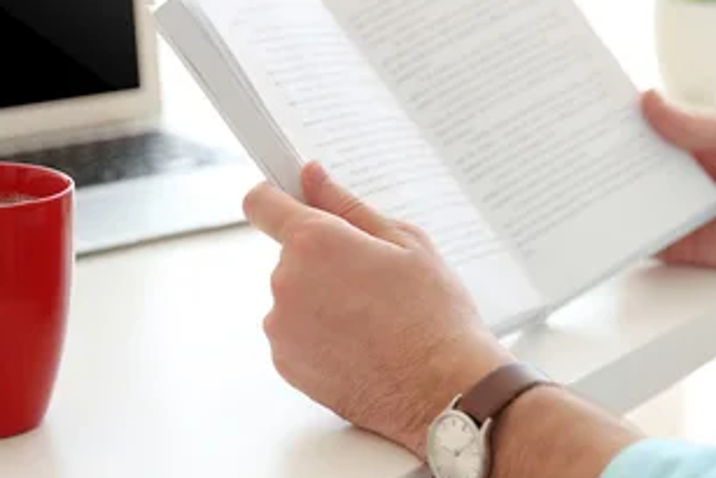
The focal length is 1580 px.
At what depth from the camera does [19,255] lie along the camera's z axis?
2.21ft

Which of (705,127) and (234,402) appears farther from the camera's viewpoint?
(705,127)

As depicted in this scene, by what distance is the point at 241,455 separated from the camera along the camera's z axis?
0.69 meters

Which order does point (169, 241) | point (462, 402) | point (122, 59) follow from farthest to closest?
point (122, 59) > point (169, 241) > point (462, 402)

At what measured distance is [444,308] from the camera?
28.6 inches

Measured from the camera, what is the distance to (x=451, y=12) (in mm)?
902

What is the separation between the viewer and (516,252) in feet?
2.78

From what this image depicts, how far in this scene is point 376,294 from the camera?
0.73m

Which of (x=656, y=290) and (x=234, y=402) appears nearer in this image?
(x=234, y=402)

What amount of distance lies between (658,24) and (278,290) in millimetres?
679

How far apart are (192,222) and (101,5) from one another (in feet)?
0.87

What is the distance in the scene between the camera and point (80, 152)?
1145 millimetres

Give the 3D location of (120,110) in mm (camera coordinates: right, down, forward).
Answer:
(-184, -99, 1220)

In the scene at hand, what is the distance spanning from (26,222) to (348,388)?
0.16 meters

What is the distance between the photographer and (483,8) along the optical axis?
914mm

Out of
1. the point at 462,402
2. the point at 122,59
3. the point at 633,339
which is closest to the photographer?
the point at 462,402

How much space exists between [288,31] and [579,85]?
20cm

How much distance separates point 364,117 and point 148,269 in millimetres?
195

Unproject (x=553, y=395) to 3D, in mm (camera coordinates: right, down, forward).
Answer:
(86, 69, 695)

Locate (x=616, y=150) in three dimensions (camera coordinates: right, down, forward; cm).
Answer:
(15, -5, 92)

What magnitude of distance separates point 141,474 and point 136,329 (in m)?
0.18

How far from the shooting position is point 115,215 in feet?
3.32

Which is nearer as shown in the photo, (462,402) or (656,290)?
(462,402)
